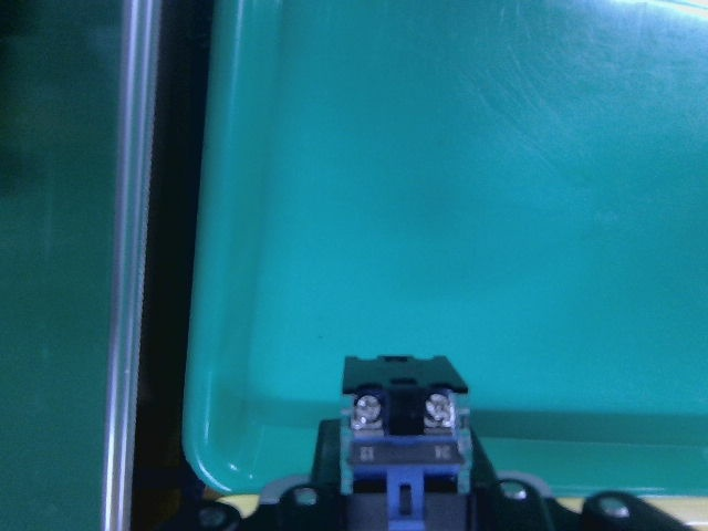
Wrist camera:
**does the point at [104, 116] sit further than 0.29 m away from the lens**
no

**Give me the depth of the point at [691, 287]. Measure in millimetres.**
234 mm

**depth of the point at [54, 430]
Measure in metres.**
0.142 m

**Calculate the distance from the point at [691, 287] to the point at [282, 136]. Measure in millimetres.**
194 mm

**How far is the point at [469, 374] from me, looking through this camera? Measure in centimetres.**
22.8 cm

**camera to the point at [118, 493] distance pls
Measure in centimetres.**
15.1 cm

